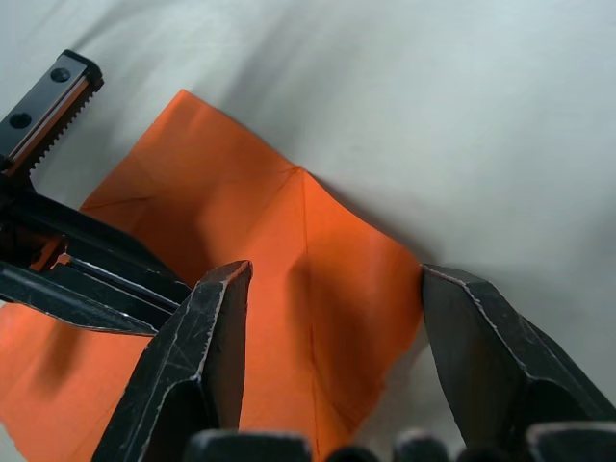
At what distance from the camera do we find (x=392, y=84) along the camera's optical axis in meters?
0.128

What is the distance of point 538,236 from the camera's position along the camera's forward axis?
3.90 inches

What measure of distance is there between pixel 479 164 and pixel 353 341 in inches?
2.46

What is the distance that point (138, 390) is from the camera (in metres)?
0.059

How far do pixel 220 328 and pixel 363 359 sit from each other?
0.046 m

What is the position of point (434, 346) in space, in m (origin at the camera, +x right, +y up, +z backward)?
(0.031, -0.029, -0.091)

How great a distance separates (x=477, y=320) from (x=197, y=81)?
149 mm

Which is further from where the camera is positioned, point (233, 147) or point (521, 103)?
point (233, 147)

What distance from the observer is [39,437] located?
0.131 meters

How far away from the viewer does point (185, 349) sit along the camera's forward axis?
0.064m

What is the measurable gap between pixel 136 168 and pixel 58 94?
0.040 m

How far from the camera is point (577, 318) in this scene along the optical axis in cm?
9.1

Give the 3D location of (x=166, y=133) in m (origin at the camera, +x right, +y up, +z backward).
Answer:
(-0.060, 0.041, -0.160)

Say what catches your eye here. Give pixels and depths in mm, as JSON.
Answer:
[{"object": "paper", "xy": [280, 220], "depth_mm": 128}]

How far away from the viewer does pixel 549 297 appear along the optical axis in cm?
9.4

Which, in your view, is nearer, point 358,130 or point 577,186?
point 577,186

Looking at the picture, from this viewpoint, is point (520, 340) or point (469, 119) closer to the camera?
point (520, 340)

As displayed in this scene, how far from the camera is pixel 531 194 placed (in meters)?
0.102
